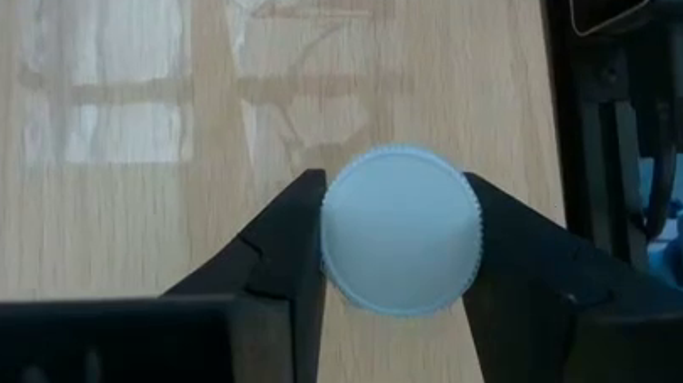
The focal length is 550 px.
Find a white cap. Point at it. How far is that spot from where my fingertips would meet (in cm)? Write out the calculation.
Where the fingertips would meet: pixel (394, 206), depth ~ 11.0 cm
White cap: pixel (400, 215), depth ~ 8.7 cm
Ahead = object depth - fingertip depth = 8.7 - 11.0 = -2.3 cm
Right of the fingertips ~ -0.1 cm
Down from the fingertips ~ -0.2 cm
Straight-line distance = sqrt(ahead**2 + right**2 + down**2) = sqrt((-2.3)**2 + (-0.1)**2 + (-0.2)**2) = 2.3 cm
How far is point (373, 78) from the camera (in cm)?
15.6
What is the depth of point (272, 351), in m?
0.057
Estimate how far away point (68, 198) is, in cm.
14.8
